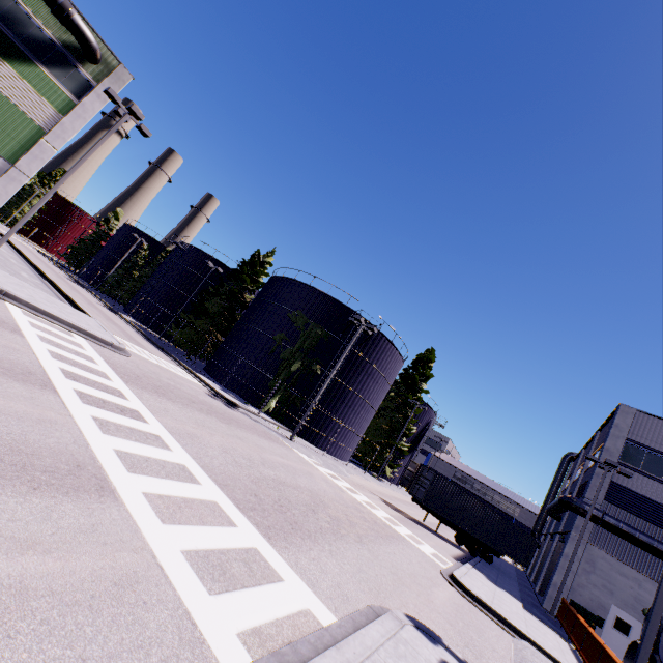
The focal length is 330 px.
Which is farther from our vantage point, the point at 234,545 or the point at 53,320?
the point at 53,320

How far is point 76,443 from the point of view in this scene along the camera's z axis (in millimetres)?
5809

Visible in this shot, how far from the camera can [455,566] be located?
1666cm

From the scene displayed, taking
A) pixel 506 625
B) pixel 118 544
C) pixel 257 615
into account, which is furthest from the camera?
pixel 506 625

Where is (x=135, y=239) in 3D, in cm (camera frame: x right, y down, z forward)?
(-3363, -1570, 5678)

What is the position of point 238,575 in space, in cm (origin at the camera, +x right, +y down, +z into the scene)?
(-143, 375, 510)

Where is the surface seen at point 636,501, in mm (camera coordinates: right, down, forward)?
(20204, 11285, 21953)

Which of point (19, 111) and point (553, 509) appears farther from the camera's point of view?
point (553, 509)

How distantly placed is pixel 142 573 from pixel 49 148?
27948mm

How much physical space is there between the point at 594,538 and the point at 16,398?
30.7 metres

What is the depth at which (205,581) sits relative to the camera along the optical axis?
451 centimetres

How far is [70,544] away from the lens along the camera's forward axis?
3.74 metres

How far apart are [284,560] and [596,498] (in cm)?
2416

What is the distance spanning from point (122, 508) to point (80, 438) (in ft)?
6.55

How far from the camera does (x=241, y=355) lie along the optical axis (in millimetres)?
30859

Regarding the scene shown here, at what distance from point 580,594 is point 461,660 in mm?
22375

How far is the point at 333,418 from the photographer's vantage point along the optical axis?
98.8 feet

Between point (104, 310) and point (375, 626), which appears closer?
point (375, 626)

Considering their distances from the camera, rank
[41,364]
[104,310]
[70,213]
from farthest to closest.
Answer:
[70,213], [104,310], [41,364]

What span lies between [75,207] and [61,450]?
3714 inches

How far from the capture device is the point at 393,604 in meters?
7.65

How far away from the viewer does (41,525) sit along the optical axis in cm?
373

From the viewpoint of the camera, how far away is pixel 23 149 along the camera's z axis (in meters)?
20.8
